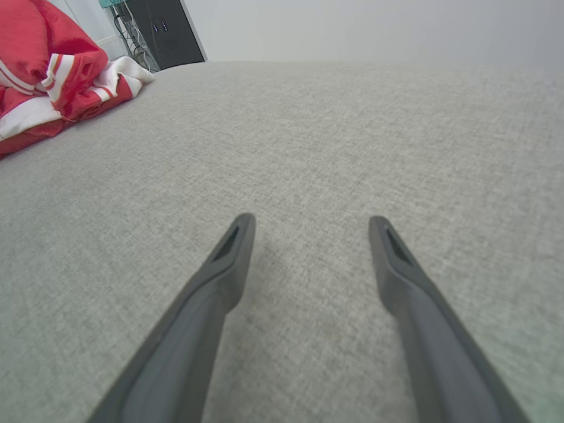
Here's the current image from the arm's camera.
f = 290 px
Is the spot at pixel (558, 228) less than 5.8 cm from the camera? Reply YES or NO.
NO
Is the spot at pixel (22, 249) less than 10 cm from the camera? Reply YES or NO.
NO
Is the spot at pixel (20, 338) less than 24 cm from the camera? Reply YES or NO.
YES
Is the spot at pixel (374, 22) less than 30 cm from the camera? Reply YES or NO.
NO
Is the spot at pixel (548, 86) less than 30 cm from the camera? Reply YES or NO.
YES
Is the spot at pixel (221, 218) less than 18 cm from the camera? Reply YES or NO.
YES
